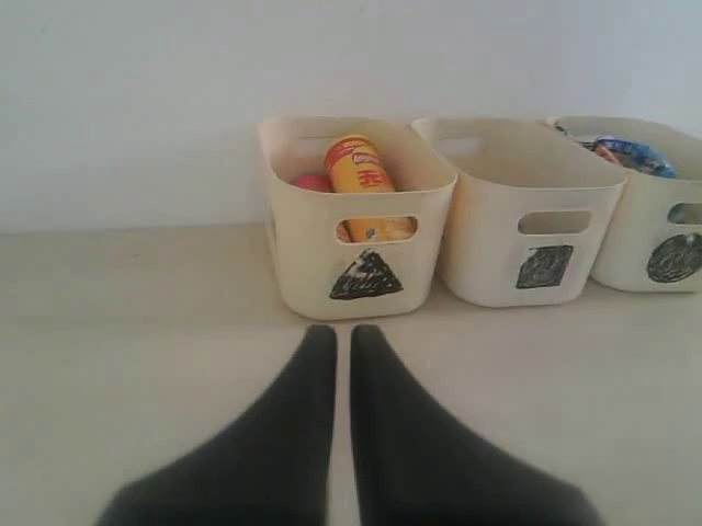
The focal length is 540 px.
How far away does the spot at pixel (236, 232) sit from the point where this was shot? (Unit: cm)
~70.5 centimeters
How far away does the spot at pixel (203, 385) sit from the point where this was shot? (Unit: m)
~0.453 meters
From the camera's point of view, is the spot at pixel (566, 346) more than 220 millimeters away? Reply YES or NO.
YES
